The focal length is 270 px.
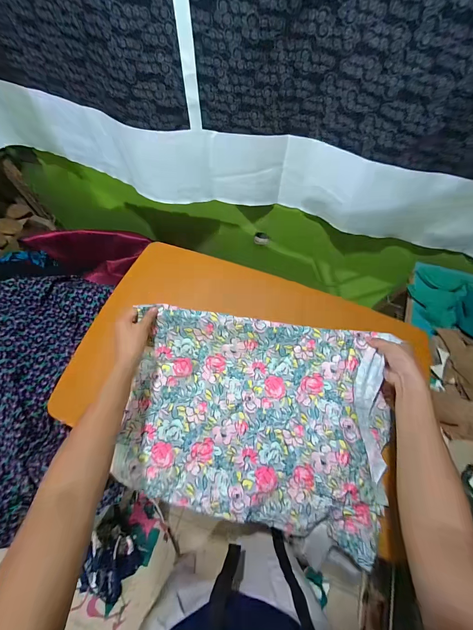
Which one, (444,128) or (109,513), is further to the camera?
(109,513)

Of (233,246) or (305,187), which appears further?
(233,246)

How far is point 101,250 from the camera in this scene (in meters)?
1.138

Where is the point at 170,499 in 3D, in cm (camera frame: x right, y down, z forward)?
(-12.2, 34.0, 50.6)

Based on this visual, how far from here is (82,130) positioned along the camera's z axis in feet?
2.791

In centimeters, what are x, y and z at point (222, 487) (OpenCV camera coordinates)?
(-2.6, 31.4, 50.0)

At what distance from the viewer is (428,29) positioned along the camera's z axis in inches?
17.82

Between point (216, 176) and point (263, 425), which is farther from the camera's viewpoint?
point (216, 176)

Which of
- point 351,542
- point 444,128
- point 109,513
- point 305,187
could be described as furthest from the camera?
point 109,513

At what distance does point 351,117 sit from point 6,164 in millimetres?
1317

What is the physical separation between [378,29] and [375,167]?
249 millimetres

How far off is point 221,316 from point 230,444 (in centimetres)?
24.4

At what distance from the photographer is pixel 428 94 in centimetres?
52.3

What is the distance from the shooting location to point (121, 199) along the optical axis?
1142mm

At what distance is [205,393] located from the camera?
0.568m

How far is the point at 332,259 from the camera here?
1.161 m

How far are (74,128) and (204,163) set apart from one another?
0.441 meters

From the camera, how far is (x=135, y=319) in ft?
1.666

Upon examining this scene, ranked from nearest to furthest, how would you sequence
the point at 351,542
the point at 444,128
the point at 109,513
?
the point at 351,542, the point at 444,128, the point at 109,513

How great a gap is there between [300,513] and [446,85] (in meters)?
0.810

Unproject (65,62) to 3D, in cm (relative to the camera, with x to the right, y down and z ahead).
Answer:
(-41.8, -61.6, 67.0)

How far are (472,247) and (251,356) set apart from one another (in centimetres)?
77.9

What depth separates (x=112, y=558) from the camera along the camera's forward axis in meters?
1.029
